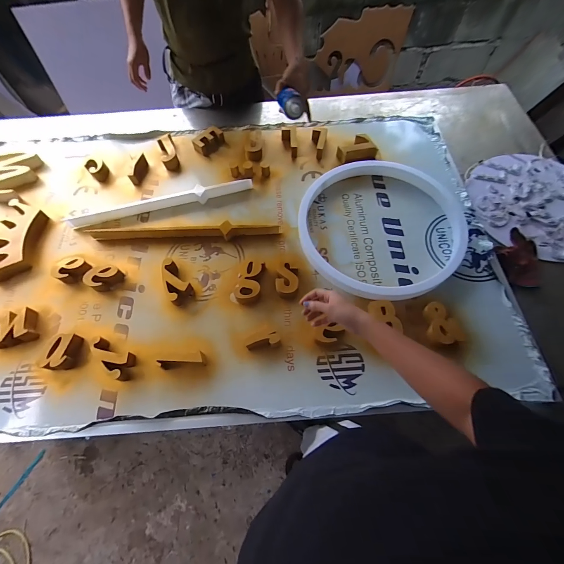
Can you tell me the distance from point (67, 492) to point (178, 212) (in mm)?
1381

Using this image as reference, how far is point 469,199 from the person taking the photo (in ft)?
3.36

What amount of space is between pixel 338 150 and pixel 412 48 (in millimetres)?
1612

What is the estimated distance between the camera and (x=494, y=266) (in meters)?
0.89

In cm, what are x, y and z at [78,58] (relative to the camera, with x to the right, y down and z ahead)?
(-118.5, -130.2, 168.8)

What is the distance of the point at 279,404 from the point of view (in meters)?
0.71

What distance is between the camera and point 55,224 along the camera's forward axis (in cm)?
98.1

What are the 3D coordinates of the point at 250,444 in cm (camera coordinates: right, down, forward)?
(-15.1, 76.4, 136.9)

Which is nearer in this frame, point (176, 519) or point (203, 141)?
point (203, 141)

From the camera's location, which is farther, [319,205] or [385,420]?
[319,205]

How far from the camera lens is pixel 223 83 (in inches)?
48.18

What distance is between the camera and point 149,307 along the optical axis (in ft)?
2.73

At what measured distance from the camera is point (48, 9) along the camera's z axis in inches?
60.32

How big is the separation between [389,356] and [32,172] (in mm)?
1329

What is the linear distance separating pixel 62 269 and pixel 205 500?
3.702 ft

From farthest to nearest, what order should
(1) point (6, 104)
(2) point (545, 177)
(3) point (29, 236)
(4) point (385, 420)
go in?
(1) point (6, 104) → (2) point (545, 177) → (3) point (29, 236) → (4) point (385, 420)

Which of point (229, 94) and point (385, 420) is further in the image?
point (229, 94)

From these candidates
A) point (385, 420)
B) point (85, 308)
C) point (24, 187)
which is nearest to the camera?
point (385, 420)

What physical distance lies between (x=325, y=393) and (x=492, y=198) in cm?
95.5

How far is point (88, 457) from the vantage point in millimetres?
1377

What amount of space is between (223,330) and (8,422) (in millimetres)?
549

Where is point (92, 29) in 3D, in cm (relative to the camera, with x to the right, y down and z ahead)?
(-104.4, -138.9, 159.7)

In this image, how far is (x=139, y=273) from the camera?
0.89 meters
